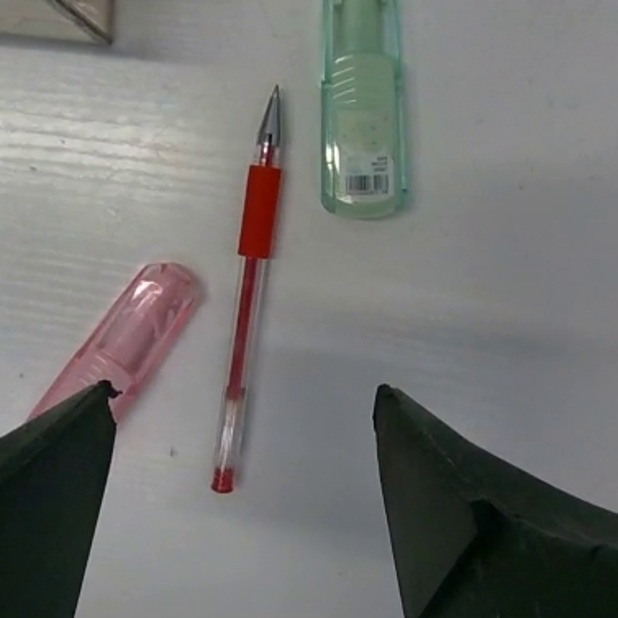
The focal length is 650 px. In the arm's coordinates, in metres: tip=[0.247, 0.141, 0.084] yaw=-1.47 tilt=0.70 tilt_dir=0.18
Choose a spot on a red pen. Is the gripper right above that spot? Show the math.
Red pen: at (246, 309)
Going straight down, the gripper lands at: (265, 339)
Error right in the picture ≈ -0.007 m
Error up in the picture ≈ 0.011 m
Picture right, in the arm's axes = (cos(yaw), sin(yaw)) = (cos(-1.47), sin(-1.47)) = (0.101, -0.995)
Picture up, in the arm's axes = (-sin(yaw), cos(yaw)) = (0.995, 0.101)
Move = error right × picture right + error up × picture up = -0.007 × (0.101, -0.995) + 0.011 × (0.995, 0.101) = (0.010, 0.008) m
New position = tip + move = (0.247, 0.141) + (0.010, 0.008) = (0.257, 0.149) m
Distance to move = √(0.010² + 0.008²) = 0.013 m
Lined up (within 0.02 m)? 0.013 < 0.02, so yes
